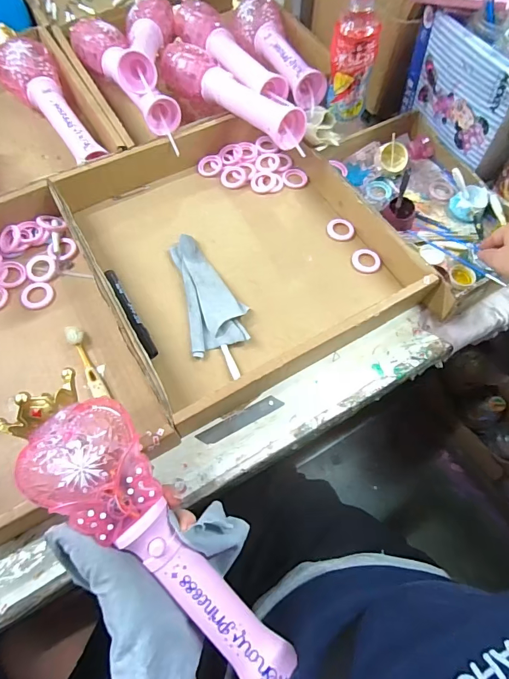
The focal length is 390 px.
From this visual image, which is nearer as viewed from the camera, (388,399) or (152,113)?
(152,113)

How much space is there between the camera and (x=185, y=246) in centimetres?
50.1

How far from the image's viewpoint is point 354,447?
1100 mm

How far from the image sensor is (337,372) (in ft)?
1.513

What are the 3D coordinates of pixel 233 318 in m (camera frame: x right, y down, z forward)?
(-0.025, -0.025, 0.461)

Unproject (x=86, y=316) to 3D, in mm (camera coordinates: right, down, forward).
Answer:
(-205, -28, 475)

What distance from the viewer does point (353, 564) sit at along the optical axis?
1.378 feet

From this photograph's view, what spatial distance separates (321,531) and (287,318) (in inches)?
10.56

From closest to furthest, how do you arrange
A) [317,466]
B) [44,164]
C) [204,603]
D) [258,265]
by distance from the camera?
1. [204,603]
2. [258,265]
3. [44,164]
4. [317,466]

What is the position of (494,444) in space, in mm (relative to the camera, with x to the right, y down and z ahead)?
(560, 246, 909)

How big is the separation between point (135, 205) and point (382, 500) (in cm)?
94.9

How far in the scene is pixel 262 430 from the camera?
426mm

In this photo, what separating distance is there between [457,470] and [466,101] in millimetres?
943

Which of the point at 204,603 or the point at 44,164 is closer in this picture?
the point at 204,603

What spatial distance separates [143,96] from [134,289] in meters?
0.276

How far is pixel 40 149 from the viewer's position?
23.44 inches

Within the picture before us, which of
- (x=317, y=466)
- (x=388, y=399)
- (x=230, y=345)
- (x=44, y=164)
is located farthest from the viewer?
(x=317, y=466)

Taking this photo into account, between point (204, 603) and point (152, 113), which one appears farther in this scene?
point (152, 113)

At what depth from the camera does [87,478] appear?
28.8cm

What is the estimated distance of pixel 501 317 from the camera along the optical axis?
19.59 inches

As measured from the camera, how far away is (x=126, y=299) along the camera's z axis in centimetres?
47.3

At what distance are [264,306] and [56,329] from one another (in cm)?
25.2

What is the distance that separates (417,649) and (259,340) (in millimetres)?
313
